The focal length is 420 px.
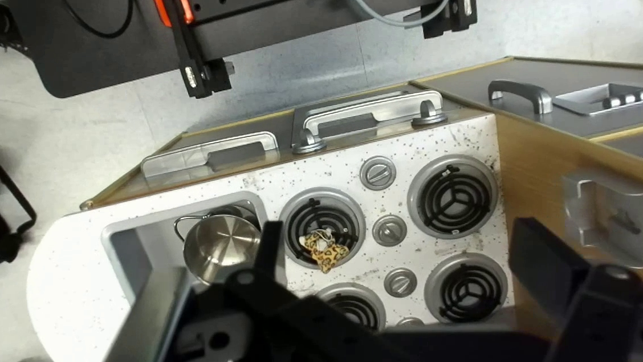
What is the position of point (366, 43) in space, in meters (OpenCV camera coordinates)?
(0.115, -0.354, 1.075)

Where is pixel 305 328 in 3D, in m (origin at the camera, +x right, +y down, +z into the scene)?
(-0.004, 0.032, 0.091)

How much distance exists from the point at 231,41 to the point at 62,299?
1.681 feet

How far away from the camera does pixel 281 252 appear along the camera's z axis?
0.14 metres

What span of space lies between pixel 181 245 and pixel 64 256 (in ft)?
0.55

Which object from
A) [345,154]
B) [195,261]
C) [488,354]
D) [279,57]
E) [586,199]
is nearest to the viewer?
[488,354]

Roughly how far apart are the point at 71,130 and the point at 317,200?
84.7cm

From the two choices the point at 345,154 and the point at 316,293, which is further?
the point at 316,293

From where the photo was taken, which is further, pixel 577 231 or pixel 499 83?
pixel 499 83

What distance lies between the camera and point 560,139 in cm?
43.4

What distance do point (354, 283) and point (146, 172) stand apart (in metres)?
0.40

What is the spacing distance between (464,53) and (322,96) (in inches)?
15.15

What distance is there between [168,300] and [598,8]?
1298mm

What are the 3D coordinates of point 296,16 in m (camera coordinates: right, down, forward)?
(-0.025, -0.164, 0.420)

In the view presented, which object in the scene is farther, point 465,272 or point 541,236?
point 465,272

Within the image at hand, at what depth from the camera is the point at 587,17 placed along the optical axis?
41.92 inches

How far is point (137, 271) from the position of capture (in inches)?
27.14

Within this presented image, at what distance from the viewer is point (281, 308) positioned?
102 millimetres

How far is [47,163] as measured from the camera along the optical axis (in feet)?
3.77

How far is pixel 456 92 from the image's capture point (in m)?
0.78

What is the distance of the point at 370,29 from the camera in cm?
106.6

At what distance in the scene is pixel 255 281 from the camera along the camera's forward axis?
0.375 feet

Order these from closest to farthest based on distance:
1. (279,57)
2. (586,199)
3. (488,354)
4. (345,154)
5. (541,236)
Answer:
1. (488,354)
2. (541,236)
3. (586,199)
4. (345,154)
5. (279,57)
